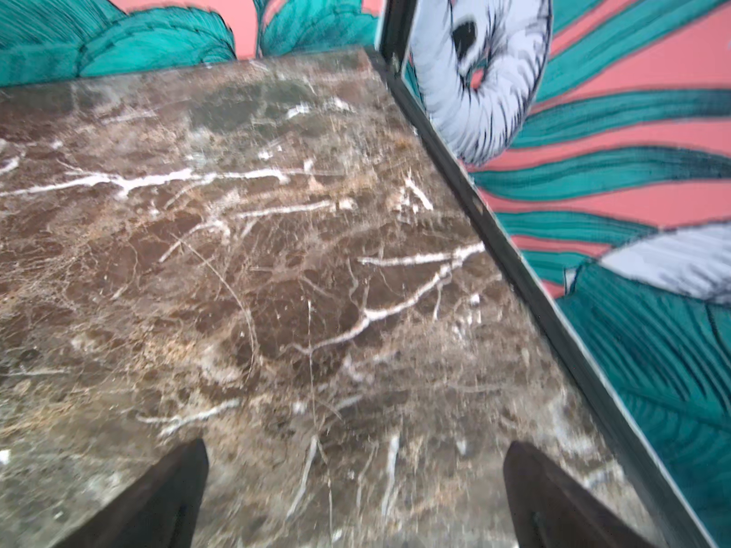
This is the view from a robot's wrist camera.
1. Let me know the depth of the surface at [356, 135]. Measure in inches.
12.8 inches
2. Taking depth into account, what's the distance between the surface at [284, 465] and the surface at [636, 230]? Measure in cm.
29.4 centimeters
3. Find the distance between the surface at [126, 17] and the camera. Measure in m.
0.316 meters
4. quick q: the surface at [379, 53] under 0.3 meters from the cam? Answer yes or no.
No
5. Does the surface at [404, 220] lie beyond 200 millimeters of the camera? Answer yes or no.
Yes
